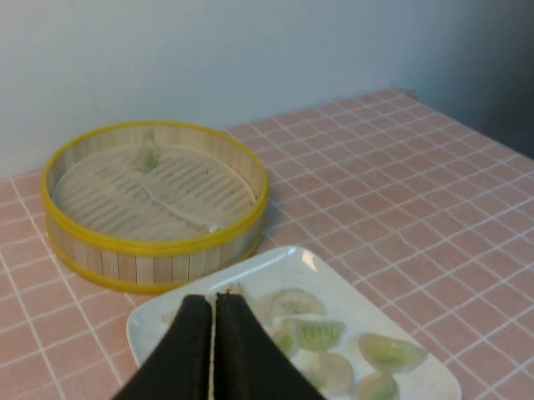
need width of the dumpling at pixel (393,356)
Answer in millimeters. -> 32mm or so.
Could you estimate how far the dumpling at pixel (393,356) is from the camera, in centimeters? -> Depth: 46.0cm.
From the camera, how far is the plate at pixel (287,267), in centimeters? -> About 55.5cm from the camera.
